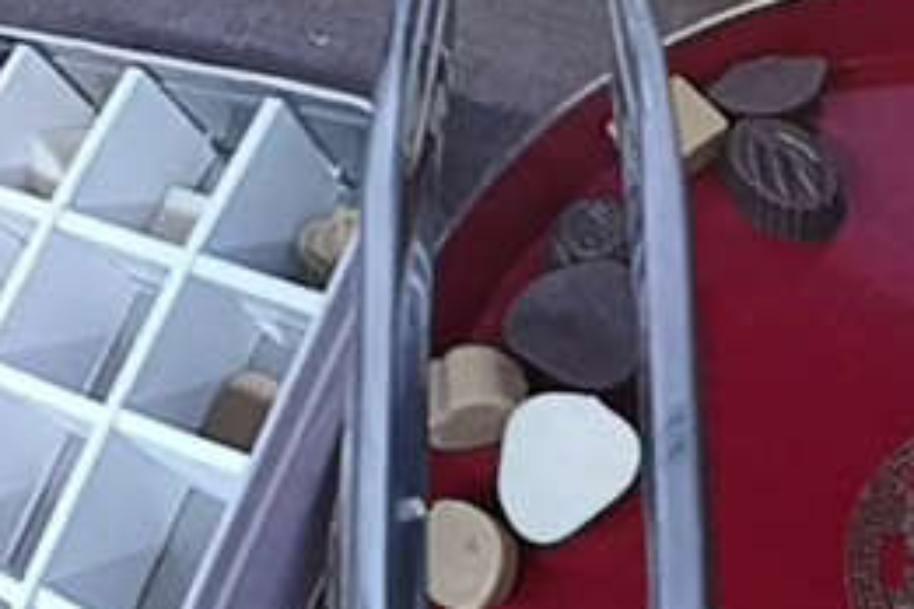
[request] Taking x to grow rightward, would the offset dx = x_centre - x_object for the white divided box near x=5, y=481 be positive or negative?
(A) positive
(B) negative
[reply] (A) positive
[request] A vertical line starts at the photo's centre and slides sideways. To reach a side edge without ever crossing the white divided box near x=5, y=481, which way should it slide, right or left?
(A) left
(B) right
[reply] (B) right
